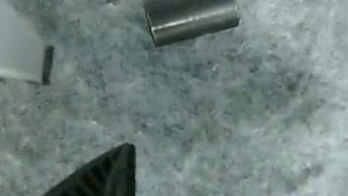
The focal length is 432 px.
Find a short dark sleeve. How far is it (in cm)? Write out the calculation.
Location: (191, 12)
Edges: (148, 23), (235, 0)
Size in pixels = √((235 - 148)² + (23 - 0)²) = 90 px
True size ≈ 3.4 cm
Distance = focal length · true size / size in pixels = 432 · 3.4 / 90 = 16.3 cm
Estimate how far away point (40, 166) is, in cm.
16.0
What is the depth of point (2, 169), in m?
0.161
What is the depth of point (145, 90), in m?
0.166
